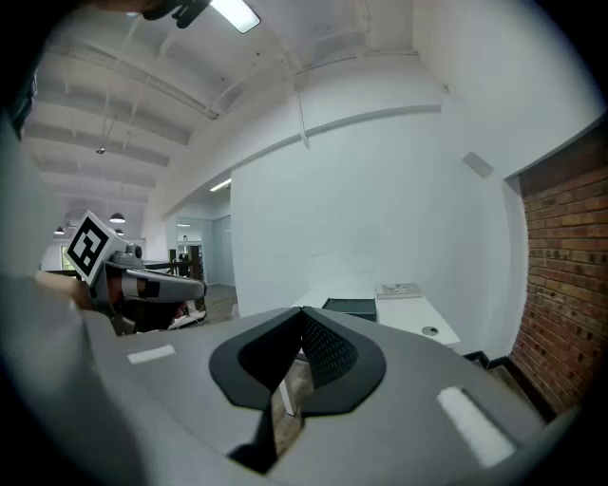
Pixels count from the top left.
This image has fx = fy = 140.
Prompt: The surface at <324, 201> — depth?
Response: Approx. 3.5 feet.

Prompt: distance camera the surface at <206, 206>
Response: Approx. 13.3 feet.

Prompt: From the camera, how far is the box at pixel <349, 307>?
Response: Approx. 2.0 feet.

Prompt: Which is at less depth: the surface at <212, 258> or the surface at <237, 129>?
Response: The surface at <237, 129>.

